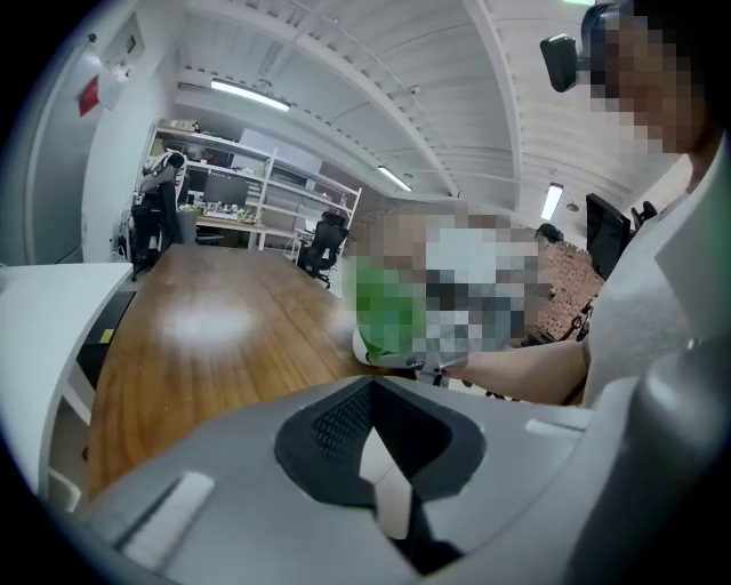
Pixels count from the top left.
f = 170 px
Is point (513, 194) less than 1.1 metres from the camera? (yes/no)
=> no
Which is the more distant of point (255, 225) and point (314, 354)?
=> It would be point (255, 225).
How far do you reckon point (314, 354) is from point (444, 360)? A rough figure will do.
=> 0.2 metres or so.
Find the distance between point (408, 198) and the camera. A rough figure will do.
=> Approximately 4.3 metres.
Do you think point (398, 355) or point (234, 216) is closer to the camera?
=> Point (398, 355) is in front.
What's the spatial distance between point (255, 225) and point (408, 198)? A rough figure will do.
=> Close to 3.9 metres.
